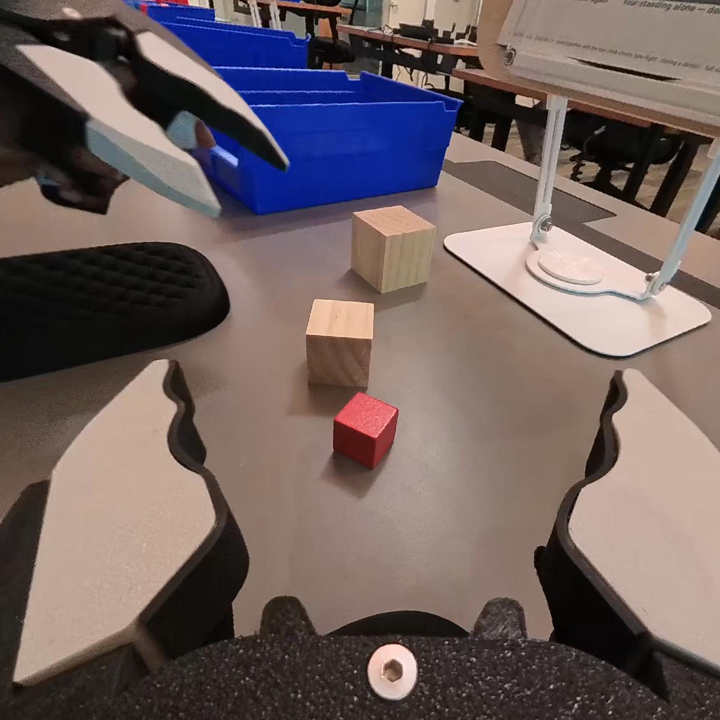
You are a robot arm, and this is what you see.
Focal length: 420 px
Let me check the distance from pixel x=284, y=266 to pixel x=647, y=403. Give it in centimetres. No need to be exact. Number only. 33
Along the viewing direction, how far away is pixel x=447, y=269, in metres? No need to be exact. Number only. 0.40
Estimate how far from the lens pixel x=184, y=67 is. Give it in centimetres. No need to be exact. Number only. 24
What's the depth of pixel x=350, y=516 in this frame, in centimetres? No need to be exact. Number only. 20
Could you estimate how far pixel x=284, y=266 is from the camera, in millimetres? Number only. 386
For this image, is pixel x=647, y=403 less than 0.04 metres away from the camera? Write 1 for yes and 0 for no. 0
